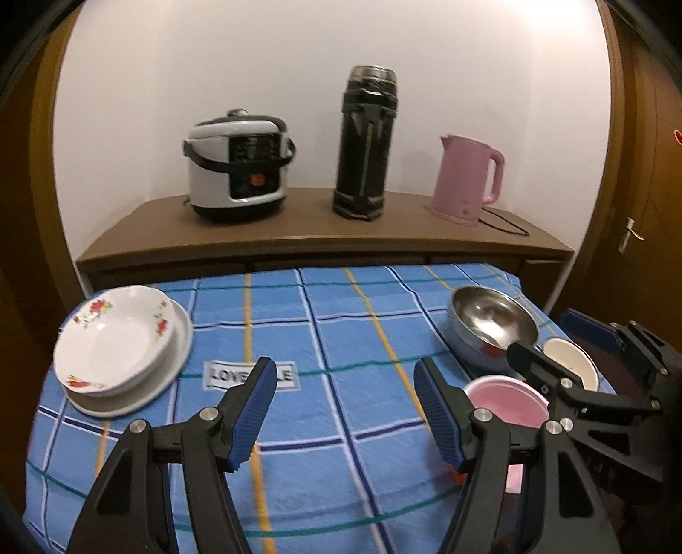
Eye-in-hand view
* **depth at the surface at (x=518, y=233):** 66.8 centimeters
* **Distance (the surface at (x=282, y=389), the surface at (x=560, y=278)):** 105.1 centimeters
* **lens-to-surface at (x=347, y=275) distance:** 42.0 centimeters
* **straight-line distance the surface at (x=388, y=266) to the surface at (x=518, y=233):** 52.0 centimeters
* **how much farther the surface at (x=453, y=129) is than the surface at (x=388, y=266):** 27.6 centimeters
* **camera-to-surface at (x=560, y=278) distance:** 75.9 centimeters
